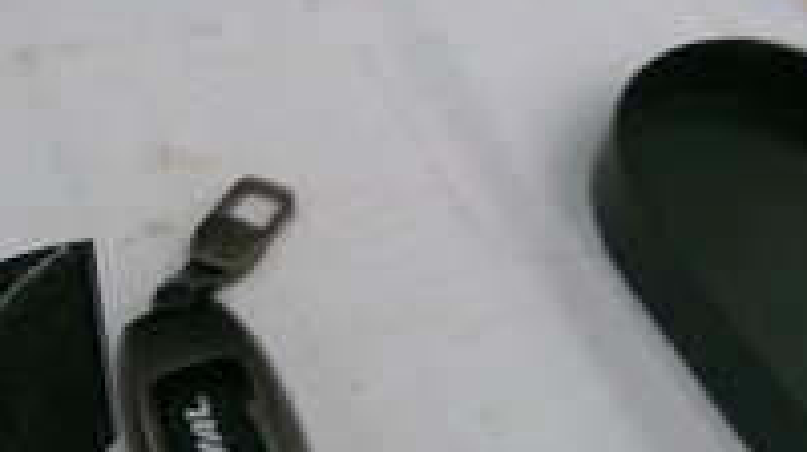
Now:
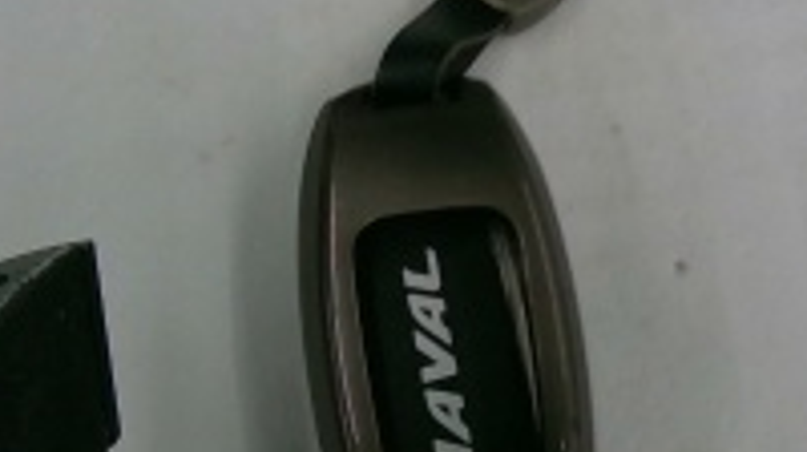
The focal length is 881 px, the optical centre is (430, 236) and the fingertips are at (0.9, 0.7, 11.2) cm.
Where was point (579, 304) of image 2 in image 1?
[301, 420]
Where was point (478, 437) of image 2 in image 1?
out of view
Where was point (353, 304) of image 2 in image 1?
[157, 425]
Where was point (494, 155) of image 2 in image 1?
[229, 333]
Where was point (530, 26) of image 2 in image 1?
[243, 275]
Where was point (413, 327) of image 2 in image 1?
[196, 439]
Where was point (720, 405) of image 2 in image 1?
out of view
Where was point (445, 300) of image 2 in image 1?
[214, 420]
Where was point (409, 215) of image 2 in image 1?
[183, 370]
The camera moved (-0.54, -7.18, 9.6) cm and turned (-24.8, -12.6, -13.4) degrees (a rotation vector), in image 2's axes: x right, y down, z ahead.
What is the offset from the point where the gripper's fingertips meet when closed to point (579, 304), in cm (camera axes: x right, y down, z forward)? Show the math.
Match in image 1: (301, 420)
Lens distortion: small
Corrected for the turn = (301, 420) rotated by (24.8, 12.6, 13.4) degrees = (503, 22)
Parallax in y = 22 − 304 = -282 px
Pixels from centre = 22 − 236 = -214 px
Depth = (focal length × move down − pixels from centre × move ahead) ÷ parallax = (881 × (-7.18) − (-214) × 9.6) ÷ (-282) = (-6325.58 − (-2054.4)) ÷ (-282) = -4271.18 ÷ (-282) = 15.1 cm
Right of the camera = (x − centre x) × depth ÷ focal length = (579 − 430) × 15.1 ÷ 881 = 2.6 cm
Down from the camera = (y − centre y) × depth ÷ focal length = (304 − 236) × 15.1 ÷ 881 = 1.2 cm
From the fingertips = (right, down, depth) − fingertips = (2.6, 1.2, 15.1) − (0.9, 0.7, 11.2) = (1.7, 0.5, 3.9) cm
Is that point where the fingertips would close? no
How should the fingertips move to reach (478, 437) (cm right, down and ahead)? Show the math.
Match in image 1: out of view, so can't triangulate
Depth by eye ≈ 13.0 cm
Right of the camera = (x − centre x) × depth ÷ focal length = (478 − 430) × 13.0 ÷ 881 = 0.7 cm
Down from the camera = (y − centre y) × depth ÷ focal length = (437 − 236) × 13.0 ÷ 881 = 3.0 cm
From the fingertips = (right, down, depth) − fingertips = (0.7, 3.0, 13.0) − (0.9, 0.7, 11.2) = (-0.2, 2.3, 1.8) cm
Is that point where the fingertips would close? no
